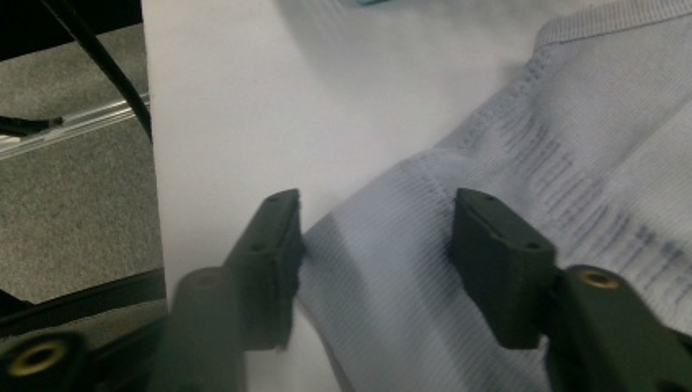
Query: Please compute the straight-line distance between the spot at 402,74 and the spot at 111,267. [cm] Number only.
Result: 96
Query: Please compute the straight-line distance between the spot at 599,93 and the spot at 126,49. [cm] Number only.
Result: 147
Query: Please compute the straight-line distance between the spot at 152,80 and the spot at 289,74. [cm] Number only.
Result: 6
